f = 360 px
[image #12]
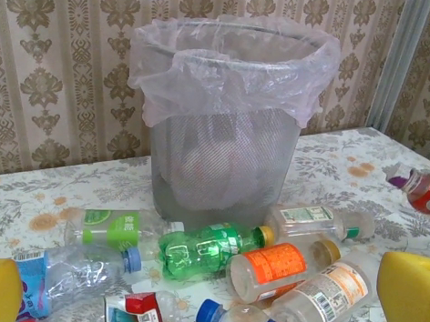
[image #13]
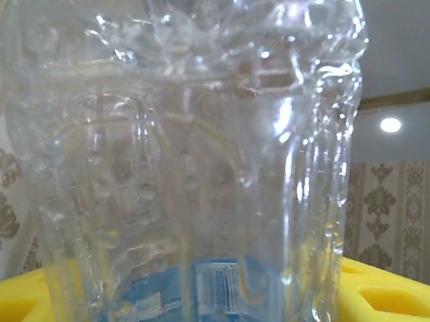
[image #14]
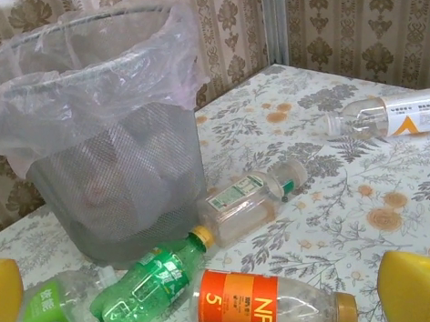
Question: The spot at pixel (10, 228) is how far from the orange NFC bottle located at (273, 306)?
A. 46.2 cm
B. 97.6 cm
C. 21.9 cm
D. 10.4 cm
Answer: A

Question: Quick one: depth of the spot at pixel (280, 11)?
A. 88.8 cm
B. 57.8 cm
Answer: A

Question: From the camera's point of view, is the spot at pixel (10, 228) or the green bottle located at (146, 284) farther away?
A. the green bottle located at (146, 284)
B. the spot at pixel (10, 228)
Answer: B

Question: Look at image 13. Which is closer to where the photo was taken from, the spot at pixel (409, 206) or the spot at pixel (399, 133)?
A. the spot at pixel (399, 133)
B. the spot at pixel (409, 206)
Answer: B

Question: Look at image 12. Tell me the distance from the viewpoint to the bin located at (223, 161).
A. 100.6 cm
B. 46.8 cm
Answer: B

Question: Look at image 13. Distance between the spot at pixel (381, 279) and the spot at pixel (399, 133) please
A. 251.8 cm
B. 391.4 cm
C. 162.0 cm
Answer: A

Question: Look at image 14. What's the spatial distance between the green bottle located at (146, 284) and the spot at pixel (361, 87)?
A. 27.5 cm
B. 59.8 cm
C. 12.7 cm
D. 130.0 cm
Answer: B

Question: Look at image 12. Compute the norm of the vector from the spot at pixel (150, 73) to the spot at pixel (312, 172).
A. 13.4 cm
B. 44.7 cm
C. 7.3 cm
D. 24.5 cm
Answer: B

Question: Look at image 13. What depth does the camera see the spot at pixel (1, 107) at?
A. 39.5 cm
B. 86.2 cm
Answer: A

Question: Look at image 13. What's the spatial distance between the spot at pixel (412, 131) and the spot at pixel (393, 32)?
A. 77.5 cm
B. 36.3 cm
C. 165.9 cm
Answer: A

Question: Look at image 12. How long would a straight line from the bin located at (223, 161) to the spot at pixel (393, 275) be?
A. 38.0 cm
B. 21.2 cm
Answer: A

